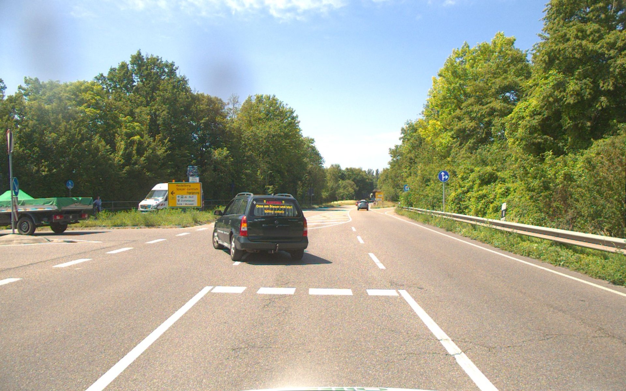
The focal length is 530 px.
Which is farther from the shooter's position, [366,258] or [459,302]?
[366,258]

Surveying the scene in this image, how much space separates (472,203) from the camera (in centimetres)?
2789

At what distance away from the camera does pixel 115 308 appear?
688 cm

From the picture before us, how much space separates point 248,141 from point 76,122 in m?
31.1

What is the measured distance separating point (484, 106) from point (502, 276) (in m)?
25.6

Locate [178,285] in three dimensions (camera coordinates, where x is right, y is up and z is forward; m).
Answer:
(-2.31, -1.47, 8.75)

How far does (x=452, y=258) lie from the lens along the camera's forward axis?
12892 mm

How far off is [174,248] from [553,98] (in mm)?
15518

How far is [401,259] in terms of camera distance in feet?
41.0

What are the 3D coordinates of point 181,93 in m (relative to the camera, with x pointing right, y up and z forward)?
(-13.89, 9.61, 53.61)

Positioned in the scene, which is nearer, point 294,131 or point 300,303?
point 300,303

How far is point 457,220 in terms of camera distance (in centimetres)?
2339

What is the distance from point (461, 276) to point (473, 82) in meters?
26.7

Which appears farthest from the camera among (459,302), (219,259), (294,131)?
(294,131)

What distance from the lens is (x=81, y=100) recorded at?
4479cm

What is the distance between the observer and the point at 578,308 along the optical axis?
7273mm

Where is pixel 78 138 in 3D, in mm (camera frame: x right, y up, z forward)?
(-18346, 3906, 40336)

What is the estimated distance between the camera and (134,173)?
44808 mm

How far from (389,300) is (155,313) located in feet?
10.7

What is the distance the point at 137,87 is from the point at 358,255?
46.8 meters

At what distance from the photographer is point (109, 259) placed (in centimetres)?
1201

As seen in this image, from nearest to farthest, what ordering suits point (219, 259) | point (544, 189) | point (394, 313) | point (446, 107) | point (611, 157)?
point (394, 313) < point (219, 259) < point (611, 157) < point (544, 189) < point (446, 107)

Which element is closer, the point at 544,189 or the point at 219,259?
the point at 219,259
